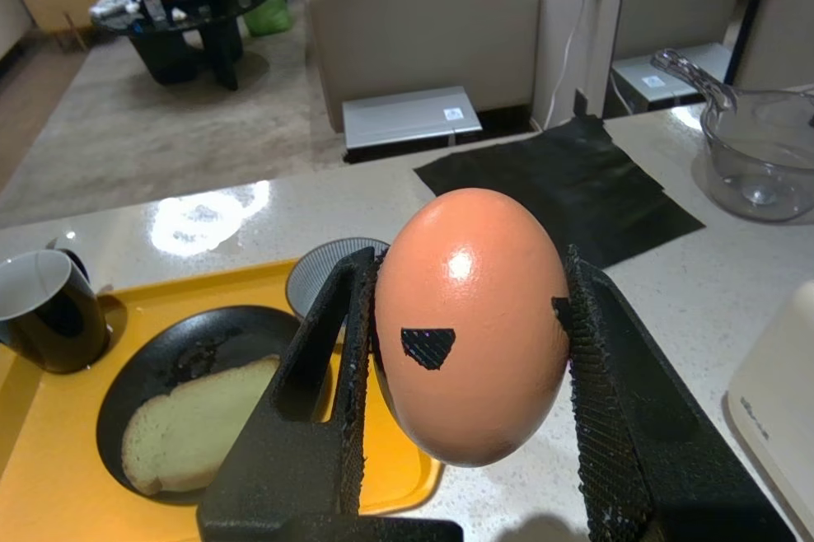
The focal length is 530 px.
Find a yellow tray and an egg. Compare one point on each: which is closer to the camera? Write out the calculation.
Yellow tray: at (23, 491), depth ≈ 43.9 cm
Egg: at (470, 281), depth ≈ 9.6 cm
Compare the depths: 9.6 < 43.9
Answer: egg
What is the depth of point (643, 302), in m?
0.524
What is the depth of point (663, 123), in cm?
74.4
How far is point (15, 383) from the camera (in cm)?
49.6
